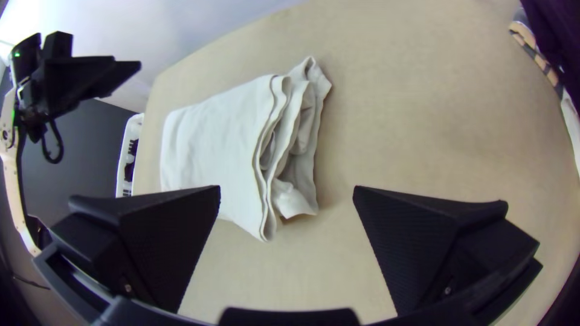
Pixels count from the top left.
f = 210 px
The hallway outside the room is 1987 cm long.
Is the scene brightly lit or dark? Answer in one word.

Bright

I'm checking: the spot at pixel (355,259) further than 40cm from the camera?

no

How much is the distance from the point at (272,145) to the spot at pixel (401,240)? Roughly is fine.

15cm

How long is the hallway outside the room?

The hallway is 1987 cm long.

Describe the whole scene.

A folded piece of white fabric lies on a beige tabletop, with its layered edges bunched up on one side. Two black gripper fingers reach in from the bottom of the view. Another dark gripper or robot arm can be seen at the upper left, beside the table.

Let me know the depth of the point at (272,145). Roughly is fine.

20cm

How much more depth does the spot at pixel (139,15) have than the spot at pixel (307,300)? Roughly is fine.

21cm

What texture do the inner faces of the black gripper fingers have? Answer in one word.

Ridged

